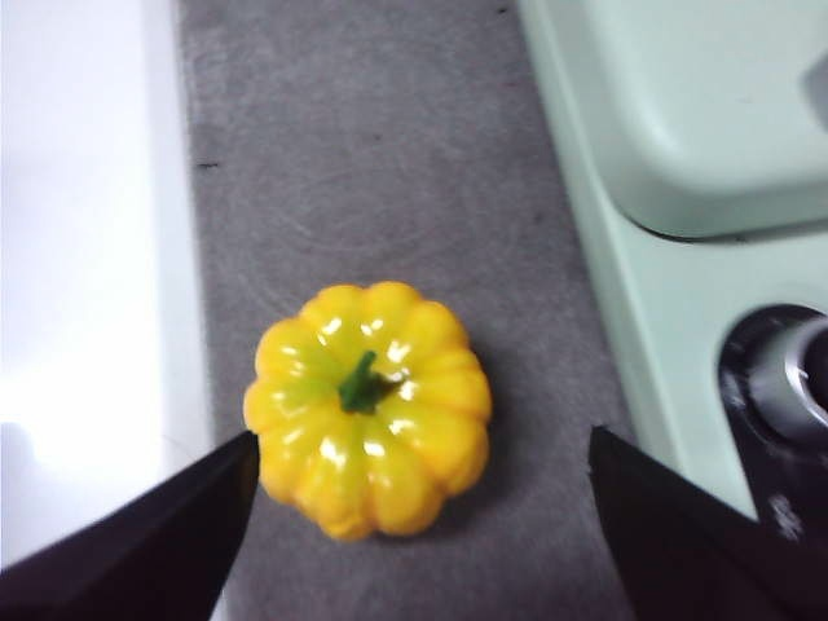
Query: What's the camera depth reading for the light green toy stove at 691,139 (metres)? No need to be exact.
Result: 0.16 meters
